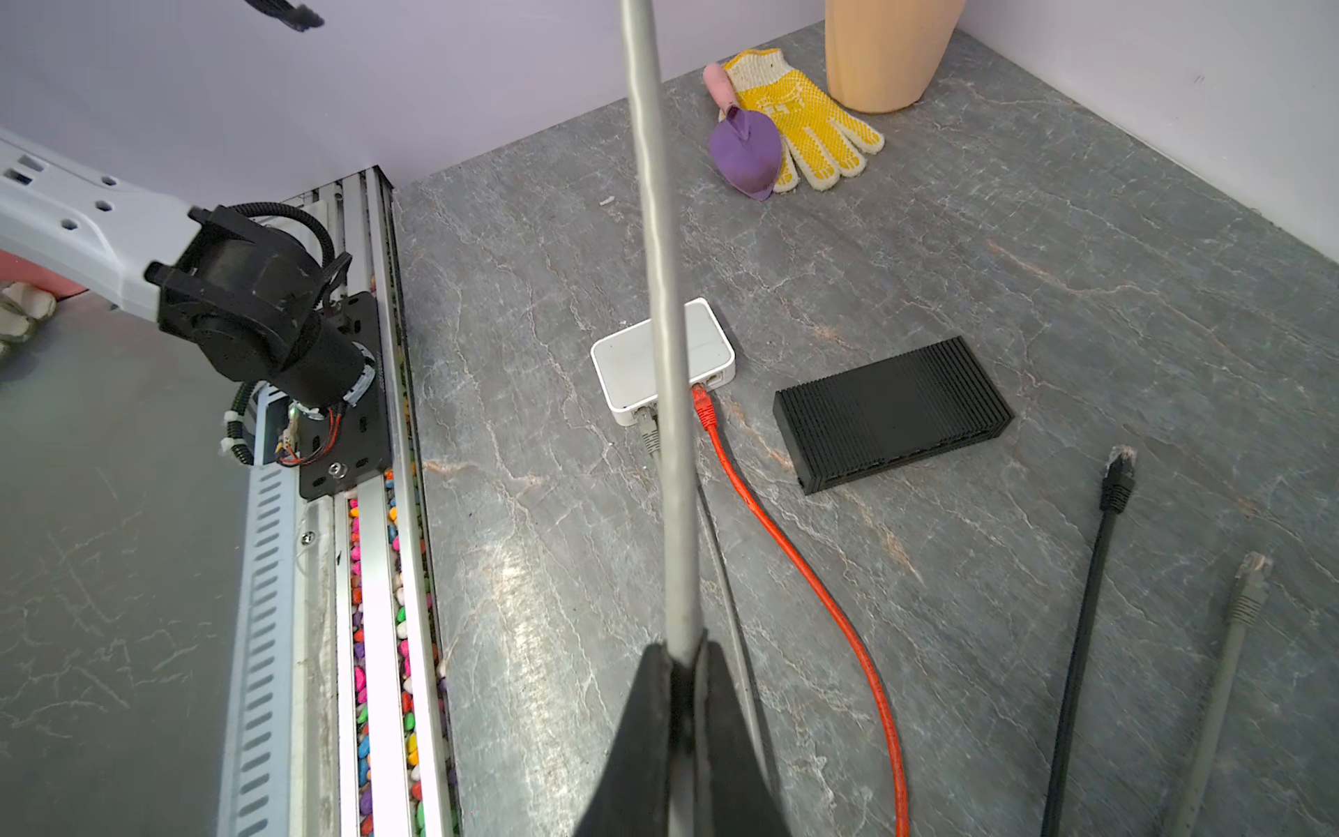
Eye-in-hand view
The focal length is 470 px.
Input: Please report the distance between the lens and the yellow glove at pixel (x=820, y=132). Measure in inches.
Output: 19.6 inches.
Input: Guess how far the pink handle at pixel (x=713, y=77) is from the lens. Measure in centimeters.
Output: 55.0 centimeters.
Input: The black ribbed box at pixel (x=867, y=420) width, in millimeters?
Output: 69 millimeters.
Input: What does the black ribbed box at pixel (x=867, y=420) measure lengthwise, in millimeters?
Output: 143 millimeters.
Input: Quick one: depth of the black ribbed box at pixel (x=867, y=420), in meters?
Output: 0.317 meters.
